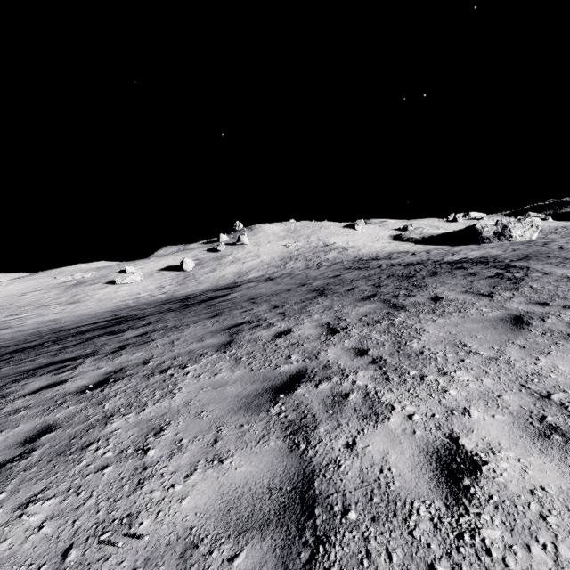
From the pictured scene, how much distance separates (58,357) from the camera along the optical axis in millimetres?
6934

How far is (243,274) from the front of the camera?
4031 cm

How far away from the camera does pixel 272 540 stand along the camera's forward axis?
171cm

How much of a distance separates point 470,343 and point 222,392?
3.60 meters

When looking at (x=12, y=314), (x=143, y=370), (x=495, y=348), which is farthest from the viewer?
(x=12, y=314)

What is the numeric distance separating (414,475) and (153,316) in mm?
13303

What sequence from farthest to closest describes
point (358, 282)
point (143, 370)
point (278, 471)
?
point (358, 282), point (143, 370), point (278, 471)

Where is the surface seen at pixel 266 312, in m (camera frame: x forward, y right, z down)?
(8.91, -0.57, 0.85)

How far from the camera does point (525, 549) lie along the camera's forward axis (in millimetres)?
1519

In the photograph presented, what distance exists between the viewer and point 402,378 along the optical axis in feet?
11.1

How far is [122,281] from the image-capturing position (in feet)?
135

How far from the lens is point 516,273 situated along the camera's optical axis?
8.96 m

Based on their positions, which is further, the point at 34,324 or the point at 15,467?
the point at 34,324

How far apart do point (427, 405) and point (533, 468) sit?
89 cm

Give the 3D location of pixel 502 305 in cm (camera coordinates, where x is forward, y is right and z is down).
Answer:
(583, 445, 43)

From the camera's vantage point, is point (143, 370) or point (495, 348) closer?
point (495, 348)

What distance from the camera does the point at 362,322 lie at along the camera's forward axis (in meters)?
6.03

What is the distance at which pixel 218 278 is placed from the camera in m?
40.8

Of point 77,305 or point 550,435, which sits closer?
point 550,435

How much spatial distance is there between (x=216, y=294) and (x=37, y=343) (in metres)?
12.2

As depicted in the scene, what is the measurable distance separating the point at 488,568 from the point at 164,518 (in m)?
1.92

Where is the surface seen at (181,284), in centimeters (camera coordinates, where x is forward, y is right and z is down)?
(4022, -1464, -6)

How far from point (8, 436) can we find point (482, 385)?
5.29 meters
